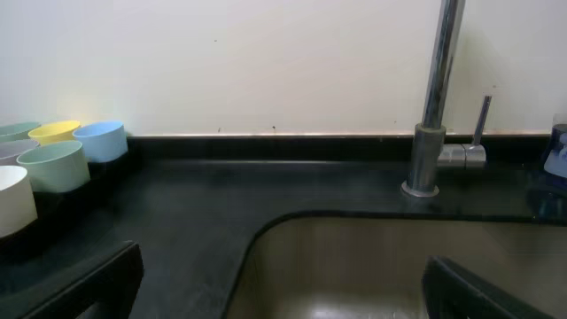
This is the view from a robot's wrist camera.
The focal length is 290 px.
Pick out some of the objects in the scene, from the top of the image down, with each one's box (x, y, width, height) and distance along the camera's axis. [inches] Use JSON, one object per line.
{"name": "chrome faucet", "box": [401, 0, 91, 197], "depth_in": 14.8}
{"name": "clear bottle", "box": [542, 113, 25, 65], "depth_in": 16.2}
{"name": "yellow cup", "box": [28, 121, 53, 24], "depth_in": 20.2}
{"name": "blue cup", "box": [73, 121, 55, 42], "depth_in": 18.4}
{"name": "green cup", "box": [17, 141, 73, 52], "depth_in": 15.2}
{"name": "black tray", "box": [0, 149, 141, 111], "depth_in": 14.3}
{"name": "metal sink", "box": [227, 218, 340, 101], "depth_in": 14.6}

